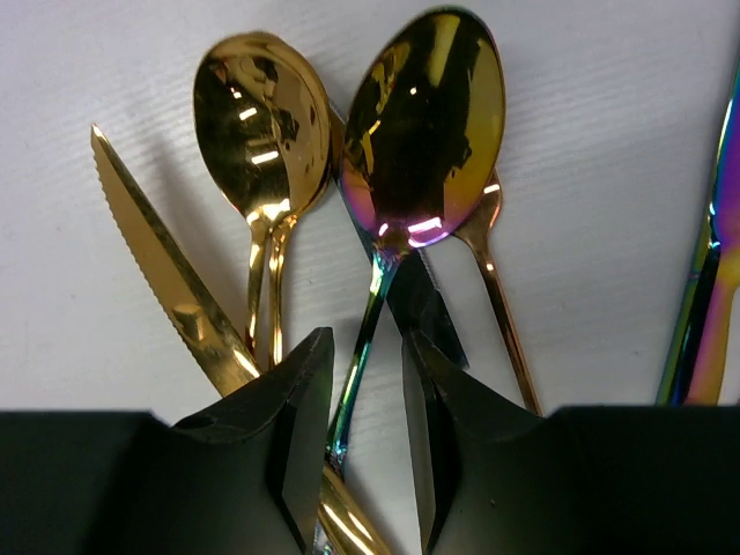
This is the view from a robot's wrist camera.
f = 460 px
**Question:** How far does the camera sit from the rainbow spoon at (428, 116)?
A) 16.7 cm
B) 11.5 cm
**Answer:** B

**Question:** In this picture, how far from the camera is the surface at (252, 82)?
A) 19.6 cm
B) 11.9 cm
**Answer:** B

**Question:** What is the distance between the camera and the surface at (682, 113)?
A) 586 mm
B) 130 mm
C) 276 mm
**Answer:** B

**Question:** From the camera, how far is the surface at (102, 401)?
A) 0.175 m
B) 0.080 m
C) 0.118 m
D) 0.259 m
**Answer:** A

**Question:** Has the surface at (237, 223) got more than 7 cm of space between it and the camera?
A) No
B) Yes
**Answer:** B

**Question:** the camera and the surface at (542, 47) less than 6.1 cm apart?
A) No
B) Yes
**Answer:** A

